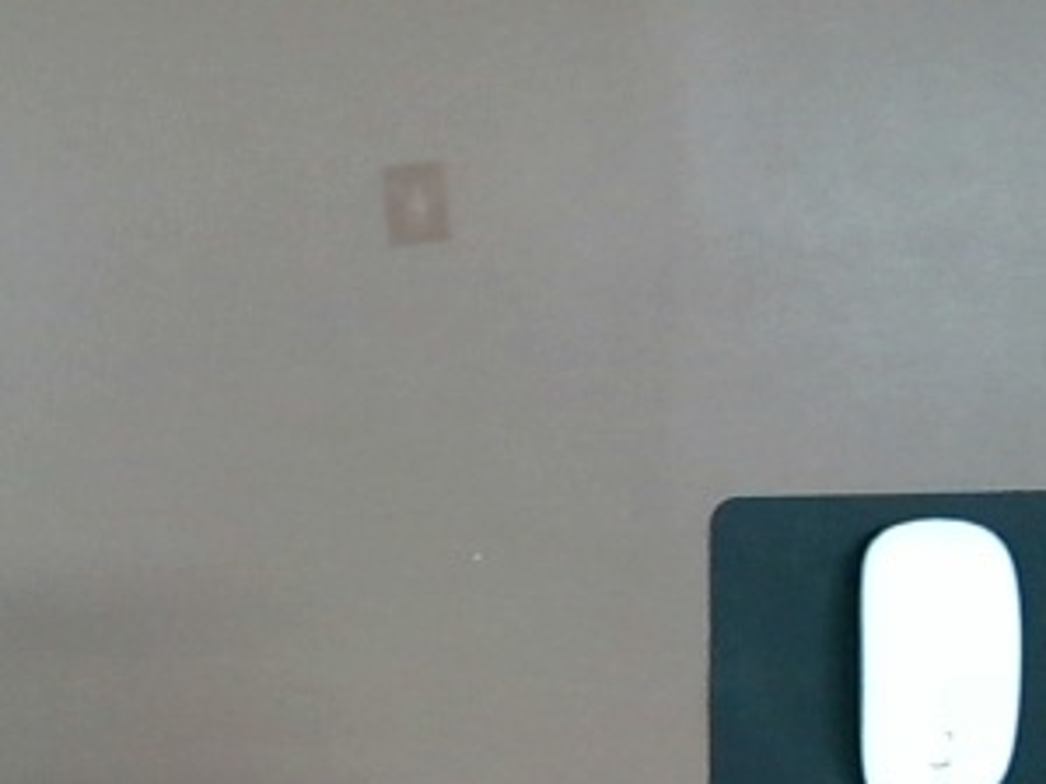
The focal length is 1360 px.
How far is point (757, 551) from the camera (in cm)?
52.6
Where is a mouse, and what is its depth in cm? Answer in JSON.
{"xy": [939, 586], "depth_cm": 51.2}
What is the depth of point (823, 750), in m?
0.537
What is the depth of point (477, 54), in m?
0.503
